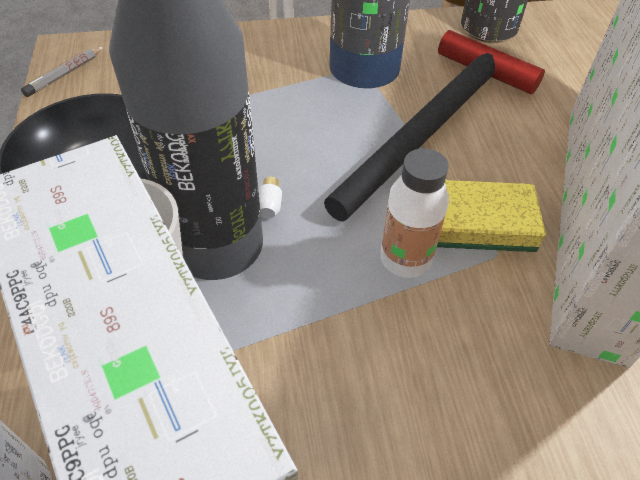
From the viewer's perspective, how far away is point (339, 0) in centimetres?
55.4

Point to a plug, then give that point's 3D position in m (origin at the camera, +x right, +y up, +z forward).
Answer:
(270, 197), at (-0.041, 0.035, 0.489)

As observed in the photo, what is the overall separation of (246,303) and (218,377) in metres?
0.260

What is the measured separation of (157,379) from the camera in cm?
19.1

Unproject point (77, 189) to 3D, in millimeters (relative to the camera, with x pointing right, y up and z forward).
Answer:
(-99, 21, 241)

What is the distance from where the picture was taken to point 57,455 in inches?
6.90

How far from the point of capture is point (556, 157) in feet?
1.817

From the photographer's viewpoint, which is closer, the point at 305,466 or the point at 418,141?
the point at 305,466

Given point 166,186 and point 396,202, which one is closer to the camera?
point 166,186

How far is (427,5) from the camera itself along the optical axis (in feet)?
7.171

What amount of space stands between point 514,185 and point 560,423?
0.196 meters

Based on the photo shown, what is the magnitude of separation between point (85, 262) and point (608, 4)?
728 mm

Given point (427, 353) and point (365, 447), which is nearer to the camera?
point (365, 447)

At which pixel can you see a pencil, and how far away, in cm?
[59, 72], 61.0 cm

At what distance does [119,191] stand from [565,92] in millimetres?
519

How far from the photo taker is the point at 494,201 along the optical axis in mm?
485

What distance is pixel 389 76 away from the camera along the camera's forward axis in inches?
24.05

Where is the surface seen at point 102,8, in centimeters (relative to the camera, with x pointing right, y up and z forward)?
(-78.6, 83.7, 214.3)

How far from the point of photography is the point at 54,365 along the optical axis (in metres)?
0.193
